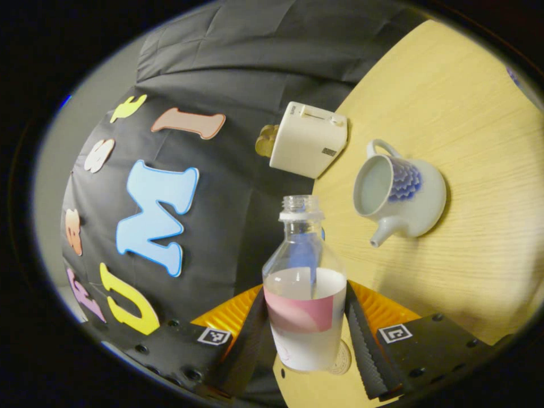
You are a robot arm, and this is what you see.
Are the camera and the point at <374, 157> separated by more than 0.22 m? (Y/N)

N

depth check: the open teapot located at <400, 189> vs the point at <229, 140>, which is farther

the point at <229, 140>

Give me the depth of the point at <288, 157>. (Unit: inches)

19 in

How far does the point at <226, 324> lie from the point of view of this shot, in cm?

8 cm

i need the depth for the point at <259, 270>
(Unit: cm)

52 cm

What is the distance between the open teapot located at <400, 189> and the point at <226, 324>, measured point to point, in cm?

16 cm

